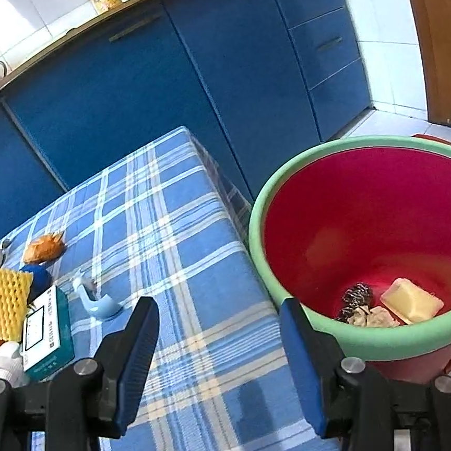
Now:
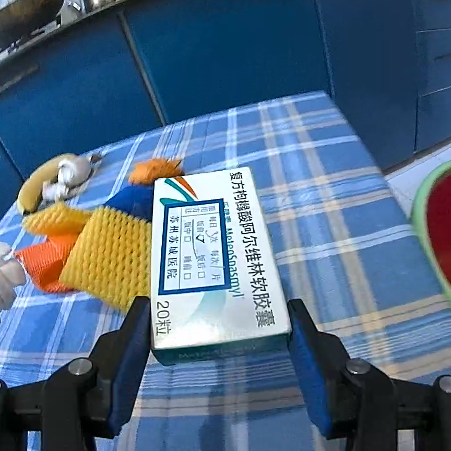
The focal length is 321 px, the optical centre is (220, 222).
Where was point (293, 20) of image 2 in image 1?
[160, 59]
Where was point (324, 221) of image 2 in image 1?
[162, 259]
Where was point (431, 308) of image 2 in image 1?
[250, 318]
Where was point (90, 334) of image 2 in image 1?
hidden
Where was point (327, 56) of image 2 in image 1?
[203, 82]
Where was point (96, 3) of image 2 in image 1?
out of view
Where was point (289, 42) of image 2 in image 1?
[162, 81]
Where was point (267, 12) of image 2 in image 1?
[133, 60]
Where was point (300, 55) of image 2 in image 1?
[175, 90]
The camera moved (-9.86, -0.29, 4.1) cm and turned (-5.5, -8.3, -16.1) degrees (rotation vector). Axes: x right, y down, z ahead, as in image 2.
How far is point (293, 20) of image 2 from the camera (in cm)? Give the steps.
Match in image 1: (160, 59)
Lens distortion: too large to triangulate
Estimated depth ≈ 66.4 cm
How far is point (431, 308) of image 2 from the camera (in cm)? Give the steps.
Match in image 1: (250, 318)
Lens distortion: too large to triangulate
Estimated depth ≈ 16.4 cm
